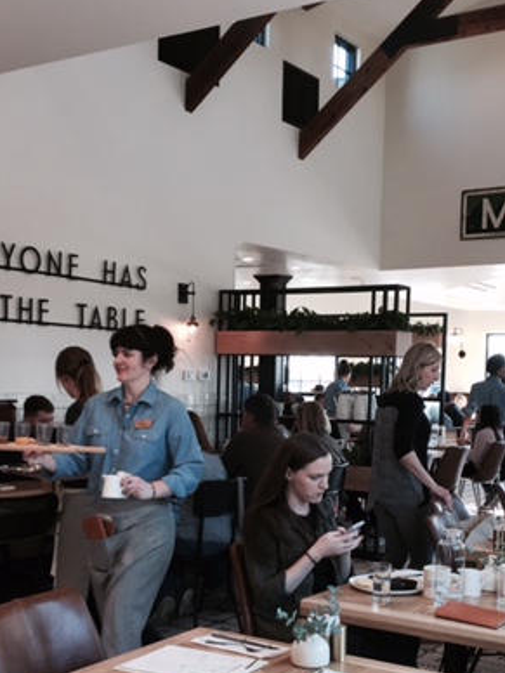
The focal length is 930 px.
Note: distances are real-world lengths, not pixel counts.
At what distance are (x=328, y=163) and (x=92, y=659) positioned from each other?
8653 mm

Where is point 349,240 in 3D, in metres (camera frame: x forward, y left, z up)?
(11.05, -1.14, 1.12)

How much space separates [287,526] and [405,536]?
85.4 inches

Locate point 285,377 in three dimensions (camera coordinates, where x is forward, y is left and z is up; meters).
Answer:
(9.94, -0.35, -0.44)

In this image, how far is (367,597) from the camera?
127 inches

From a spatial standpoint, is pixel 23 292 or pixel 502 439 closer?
pixel 23 292

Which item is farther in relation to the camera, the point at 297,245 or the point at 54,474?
the point at 297,245

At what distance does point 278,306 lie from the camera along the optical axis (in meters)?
10.9

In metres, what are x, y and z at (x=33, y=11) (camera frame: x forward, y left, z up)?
(3.95, 0.89, 1.32)

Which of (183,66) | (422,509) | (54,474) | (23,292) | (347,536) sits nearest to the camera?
(347,536)

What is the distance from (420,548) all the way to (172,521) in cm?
188

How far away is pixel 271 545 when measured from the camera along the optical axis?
327cm

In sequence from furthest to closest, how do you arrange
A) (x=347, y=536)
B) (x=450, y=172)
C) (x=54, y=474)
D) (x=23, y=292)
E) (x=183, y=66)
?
(x=450, y=172) > (x=183, y=66) > (x=23, y=292) > (x=54, y=474) > (x=347, y=536)

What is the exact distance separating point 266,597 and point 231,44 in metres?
6.35

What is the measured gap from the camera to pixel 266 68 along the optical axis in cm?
994

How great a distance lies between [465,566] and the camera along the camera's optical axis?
3325 mm

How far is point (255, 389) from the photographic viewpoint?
9740 millimetres

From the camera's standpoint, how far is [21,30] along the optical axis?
4167 millimetres

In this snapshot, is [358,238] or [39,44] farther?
[358,238]

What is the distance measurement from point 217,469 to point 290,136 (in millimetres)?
5375

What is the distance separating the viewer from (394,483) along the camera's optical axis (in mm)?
5255

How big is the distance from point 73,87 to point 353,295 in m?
10.4

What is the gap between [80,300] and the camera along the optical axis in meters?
7.60
